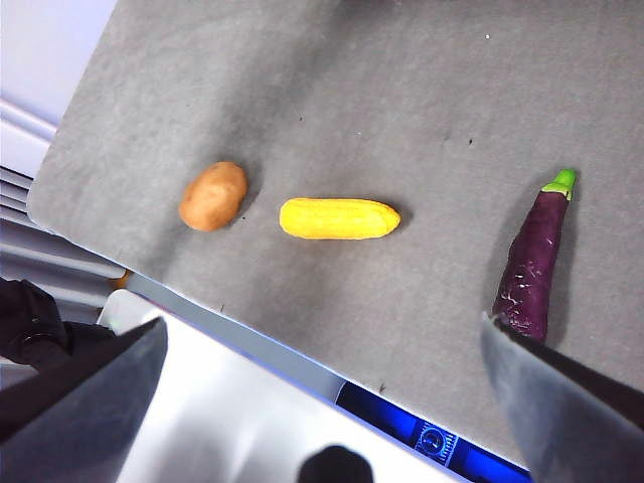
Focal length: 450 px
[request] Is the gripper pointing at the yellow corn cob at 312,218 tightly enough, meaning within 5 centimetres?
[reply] nope
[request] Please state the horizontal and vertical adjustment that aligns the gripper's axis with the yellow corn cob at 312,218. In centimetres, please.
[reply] 1.8 centimetres left; 7.4 centimetres down
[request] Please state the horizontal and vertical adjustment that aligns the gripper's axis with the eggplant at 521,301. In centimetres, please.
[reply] 14.4 centimetres right; 9.5 centimetres down
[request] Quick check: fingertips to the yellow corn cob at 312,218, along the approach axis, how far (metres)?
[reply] 0.333 metres
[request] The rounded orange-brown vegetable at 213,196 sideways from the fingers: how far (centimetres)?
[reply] 13.5 centimetres left
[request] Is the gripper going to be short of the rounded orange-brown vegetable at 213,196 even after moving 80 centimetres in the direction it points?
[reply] nope
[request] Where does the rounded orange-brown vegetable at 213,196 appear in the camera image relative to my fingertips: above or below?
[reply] above
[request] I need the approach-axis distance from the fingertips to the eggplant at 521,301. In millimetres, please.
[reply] 199 millimetres
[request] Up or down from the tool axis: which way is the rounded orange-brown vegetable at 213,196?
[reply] down
